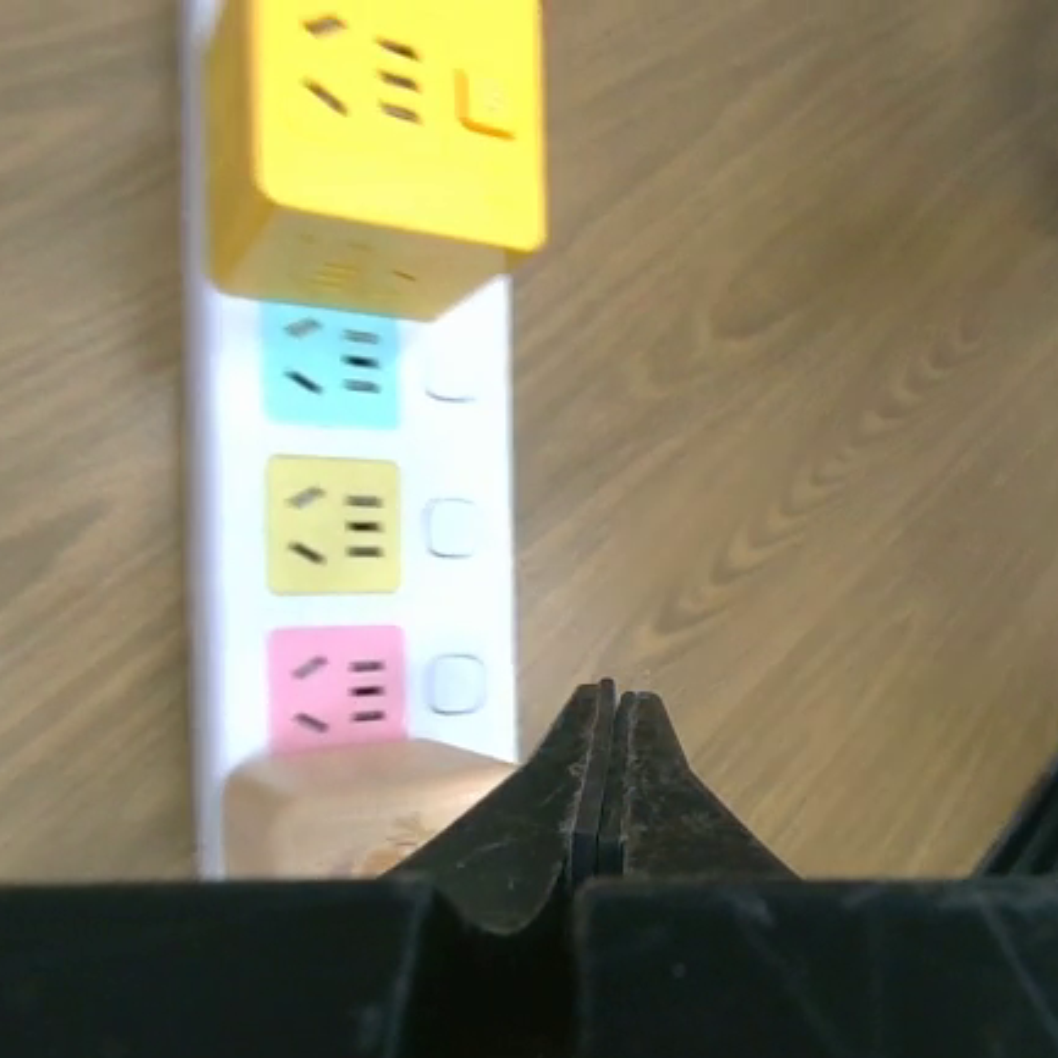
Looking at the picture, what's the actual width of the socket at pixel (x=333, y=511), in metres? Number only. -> 0.031
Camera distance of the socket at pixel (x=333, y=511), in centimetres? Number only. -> 23.5
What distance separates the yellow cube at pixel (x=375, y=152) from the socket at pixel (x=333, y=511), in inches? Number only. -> 3.4
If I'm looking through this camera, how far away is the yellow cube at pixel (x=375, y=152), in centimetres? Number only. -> 18.3
